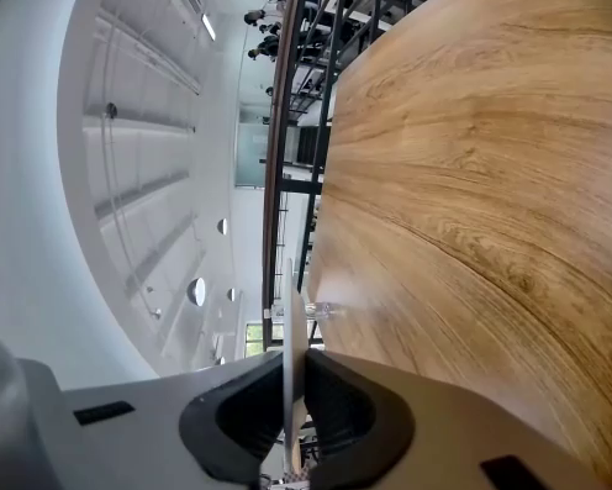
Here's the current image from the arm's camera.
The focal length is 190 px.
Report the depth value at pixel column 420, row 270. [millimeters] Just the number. 261
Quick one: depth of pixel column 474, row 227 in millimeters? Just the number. 178
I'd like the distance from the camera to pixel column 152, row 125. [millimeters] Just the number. 2724
